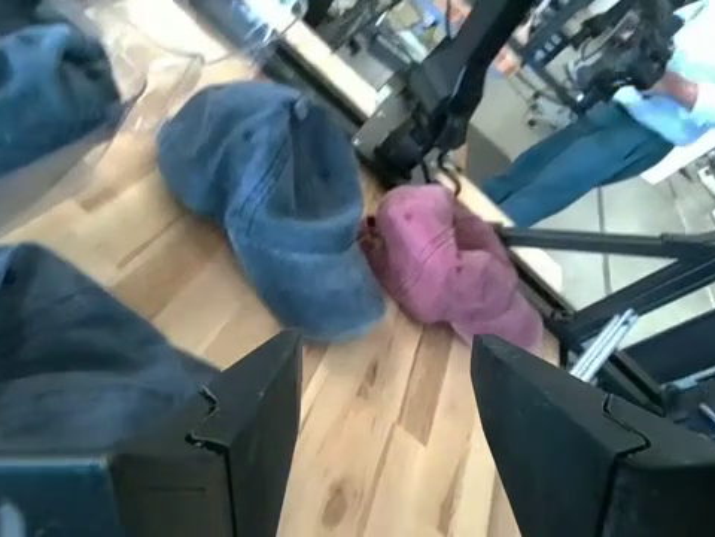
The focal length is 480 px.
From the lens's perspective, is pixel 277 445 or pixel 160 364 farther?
pixel 160 364

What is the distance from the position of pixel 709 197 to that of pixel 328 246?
5.689 meters

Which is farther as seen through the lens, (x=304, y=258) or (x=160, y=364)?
(x=304, y=258)

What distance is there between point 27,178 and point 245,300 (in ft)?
0.608

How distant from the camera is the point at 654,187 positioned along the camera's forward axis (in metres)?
5.196

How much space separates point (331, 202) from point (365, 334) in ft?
0.455

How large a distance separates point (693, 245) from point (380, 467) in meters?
0.475

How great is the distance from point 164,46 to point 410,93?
0.991 feet

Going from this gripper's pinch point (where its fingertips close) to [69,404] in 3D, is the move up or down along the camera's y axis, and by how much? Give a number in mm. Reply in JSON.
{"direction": "down", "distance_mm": 48}

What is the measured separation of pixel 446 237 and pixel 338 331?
0.560 ft

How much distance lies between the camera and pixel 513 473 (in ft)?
0.285

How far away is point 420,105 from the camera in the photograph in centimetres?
59.4

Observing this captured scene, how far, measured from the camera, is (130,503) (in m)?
0.035

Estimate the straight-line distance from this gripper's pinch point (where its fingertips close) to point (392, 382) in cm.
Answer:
38.4

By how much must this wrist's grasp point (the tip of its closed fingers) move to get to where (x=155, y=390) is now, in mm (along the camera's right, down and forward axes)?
(-124, 48, 161)

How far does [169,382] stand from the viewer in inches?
11.09

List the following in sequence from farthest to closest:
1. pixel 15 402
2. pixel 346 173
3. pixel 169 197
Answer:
pixel 346 173 → pixel 169 197 → pixel 15 402

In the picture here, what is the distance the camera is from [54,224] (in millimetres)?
356

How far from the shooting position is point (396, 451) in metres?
0.440

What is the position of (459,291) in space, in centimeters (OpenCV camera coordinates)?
(11.1, 2.5, 52.4)

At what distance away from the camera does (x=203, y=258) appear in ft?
1.383

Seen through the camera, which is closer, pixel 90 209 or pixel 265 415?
pixel 265 415

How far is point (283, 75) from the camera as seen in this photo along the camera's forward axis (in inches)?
25.53

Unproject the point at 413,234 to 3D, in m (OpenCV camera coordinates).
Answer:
(0.061, -0.036, 0.527)

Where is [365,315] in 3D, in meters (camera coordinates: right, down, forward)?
(0.008, 0.045, 0.458)

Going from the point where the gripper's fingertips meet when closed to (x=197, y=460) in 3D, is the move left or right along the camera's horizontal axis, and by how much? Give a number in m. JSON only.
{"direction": "left", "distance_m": 0.027}

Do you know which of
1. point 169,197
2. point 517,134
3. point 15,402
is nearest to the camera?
point 15,402
